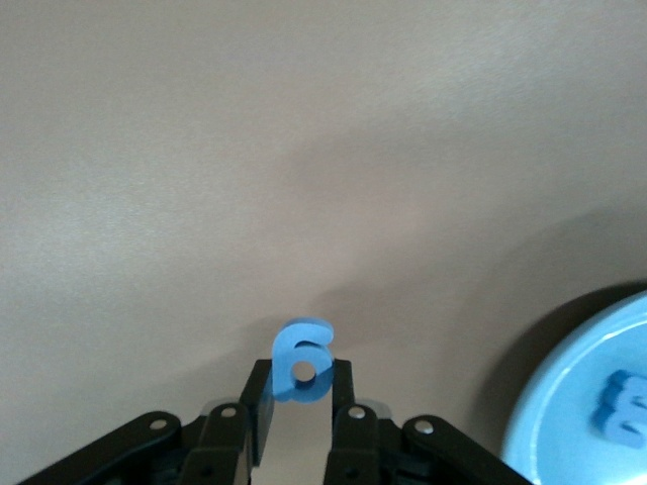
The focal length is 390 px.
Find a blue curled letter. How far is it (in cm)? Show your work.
Pixel: (301, 341)
Edge pixels: (302, 317), (302, 402)
Apparent size = 402 - 317 = 85 px
True size ≈ 3.3 cm
Depth = focal length × true size / apparent size = 390 × 3.3 / 85 = 15.1 cm
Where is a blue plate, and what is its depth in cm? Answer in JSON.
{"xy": [578, 423], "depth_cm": 20.2}
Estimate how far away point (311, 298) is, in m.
0.195
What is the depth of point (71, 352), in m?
0.197
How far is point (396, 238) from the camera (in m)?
0.191
